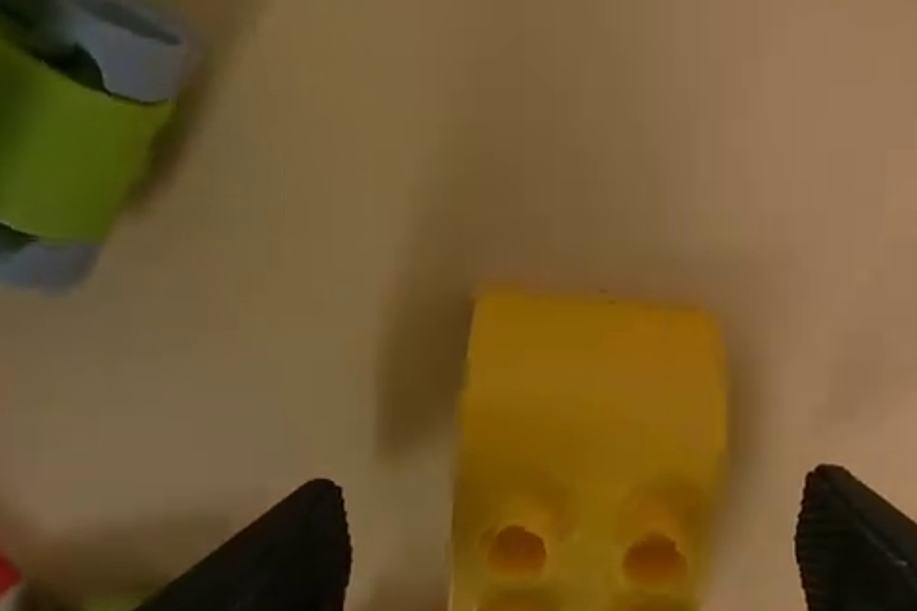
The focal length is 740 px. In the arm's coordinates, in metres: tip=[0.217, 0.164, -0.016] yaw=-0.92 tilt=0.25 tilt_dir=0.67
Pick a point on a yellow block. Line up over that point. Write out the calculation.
Yellow block: at (597, 400)
Going straight down, the gripper lands at: (574, 513)
Gap right in the picture ≈ 0.003 m
Gap up in the picture ≈ 0.018 m
Picture right, in the arm's axes = (cos(yaw), sin(yaw)) = (cos(-0.92), sin(-0.92)) = (0.606, -0.796)
Picture up, in the arm's axes = (-sin(yaw), cos(yaw)) = (0.796, 0.606)
Move = gap right * picture right + gap up * picture up = 0.003 * (0.606, -0.796) + 0.018 * (0.796, 0.606) = (0.016, 0.009) m
Target = tip + move = (0.217, 0.164) + (0.016, 0.009) = (0.233, 0.173) m
Distance to move = sqrt(0.016^2 + 0.009^2) = 0.018 m
Lined up before moving (within 0.02 m)? 0.018 < 0.02, so yes
